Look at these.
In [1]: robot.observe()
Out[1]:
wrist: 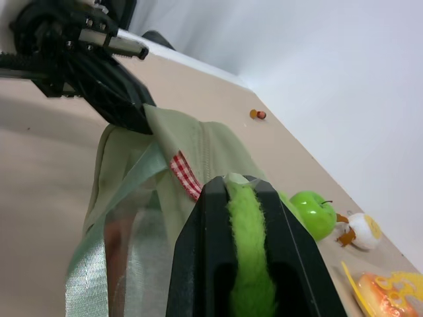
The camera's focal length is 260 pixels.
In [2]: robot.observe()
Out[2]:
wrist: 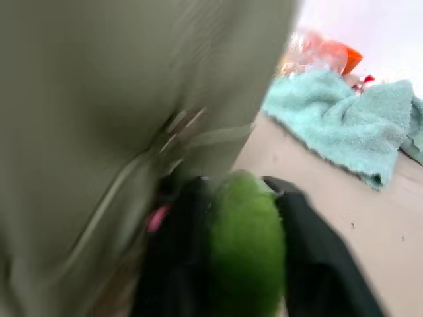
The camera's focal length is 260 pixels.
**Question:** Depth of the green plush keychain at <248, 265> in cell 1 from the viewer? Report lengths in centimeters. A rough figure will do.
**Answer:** 6

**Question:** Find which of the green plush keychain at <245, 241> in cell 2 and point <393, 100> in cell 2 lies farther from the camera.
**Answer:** point <393, 100> in cell 2

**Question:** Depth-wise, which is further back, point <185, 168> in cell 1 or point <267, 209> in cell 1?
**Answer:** point <185, 168> in cell 1

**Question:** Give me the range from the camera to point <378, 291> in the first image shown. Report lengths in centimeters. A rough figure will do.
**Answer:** 34

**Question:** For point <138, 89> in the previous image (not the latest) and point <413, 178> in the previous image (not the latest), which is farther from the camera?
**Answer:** point <413, 178> in the previous image (not the latest)

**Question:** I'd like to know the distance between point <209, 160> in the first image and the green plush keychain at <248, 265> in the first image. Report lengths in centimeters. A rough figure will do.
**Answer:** 8

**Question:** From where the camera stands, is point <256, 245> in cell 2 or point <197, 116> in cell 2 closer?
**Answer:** point <256, 245> in cell 2

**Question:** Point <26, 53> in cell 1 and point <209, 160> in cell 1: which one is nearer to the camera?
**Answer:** point <209, 160> in cell 1

